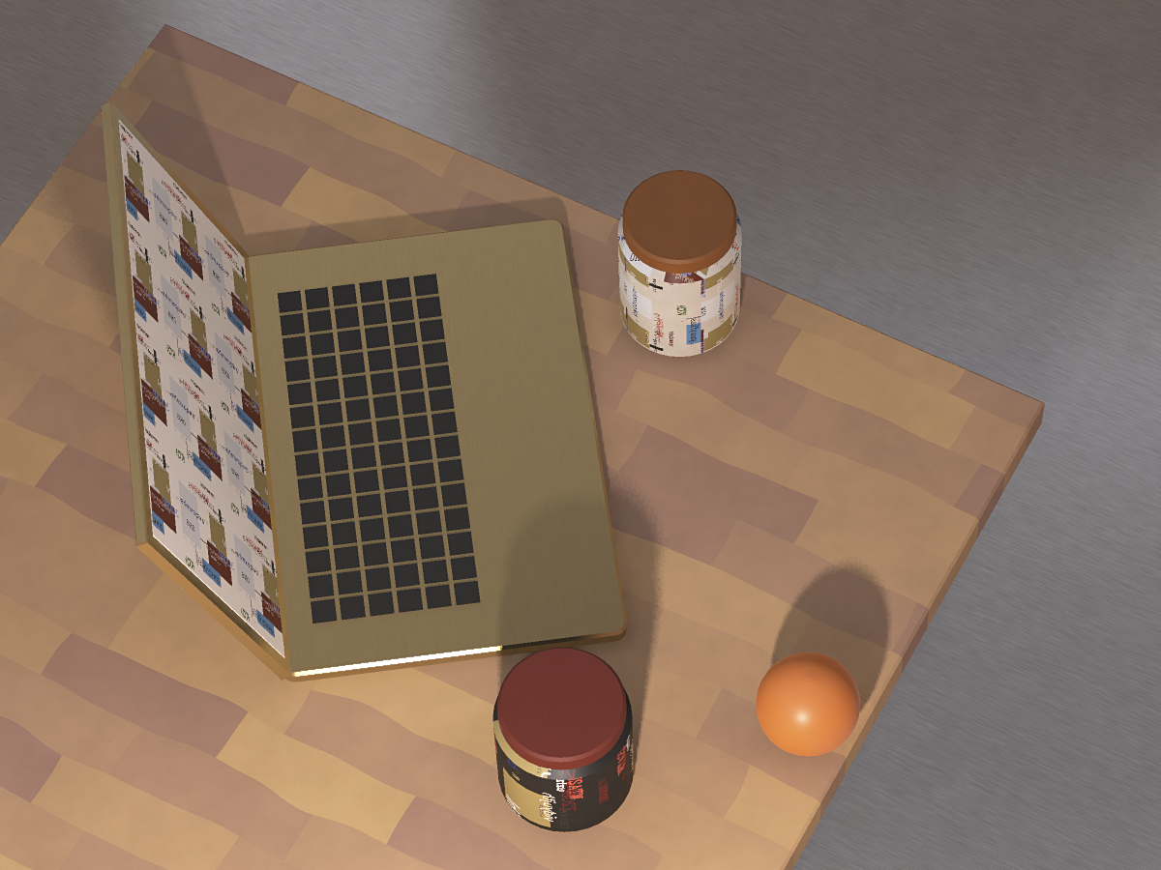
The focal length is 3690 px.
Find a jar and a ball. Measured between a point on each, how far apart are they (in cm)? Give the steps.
Jar: pixel (563, 739), depth ≈ 227.7 cm
Ball: pixel (808, 704), depth ≈ 232.8 cm
Gap across the image ≈ 15.5 cm
Depth gap = 232.8 - 227.7 = 5.1 cm
Total distance = √(gap across the image² + depth gap²) = √(15.5² + 5.1²) = 16.3 cm
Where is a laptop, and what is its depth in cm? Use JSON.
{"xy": [360, 434], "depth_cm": 249.9}
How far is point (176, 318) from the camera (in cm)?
240.3
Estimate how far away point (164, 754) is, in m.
2.391
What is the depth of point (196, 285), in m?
2.459
